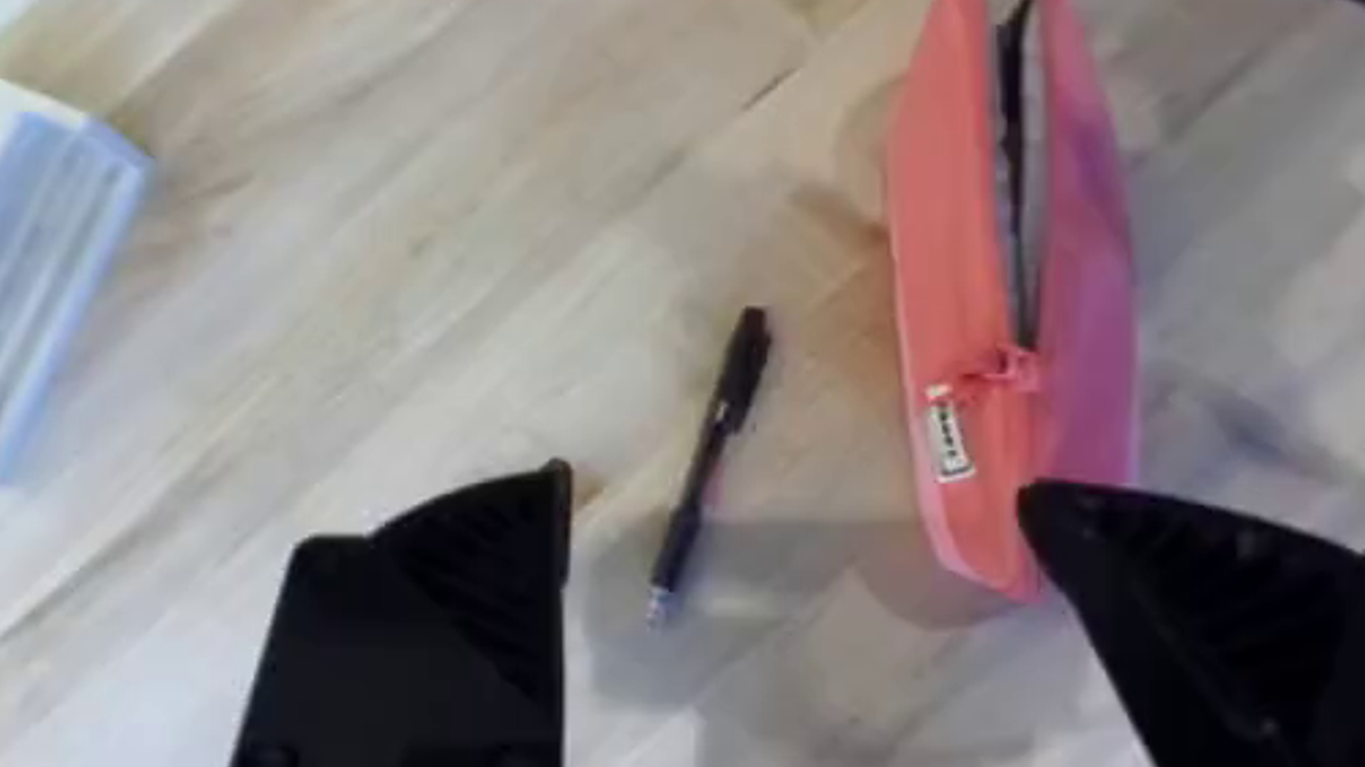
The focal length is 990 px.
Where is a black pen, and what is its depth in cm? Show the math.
Position in the image: (711, 465)
Edge pixels: (657, 623), (762, 309)
Apparent span = sqrt((762 - 657)^2 + (623 - 309)^2) = 331 px
Actual span ≈ 14.2 cm
Distance = focal length * actual span / apparent span = 990 * 14.2 / 331 = 42.5 cm
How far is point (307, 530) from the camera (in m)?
0.457
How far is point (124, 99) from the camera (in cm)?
51.9
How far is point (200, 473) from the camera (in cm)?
47.1
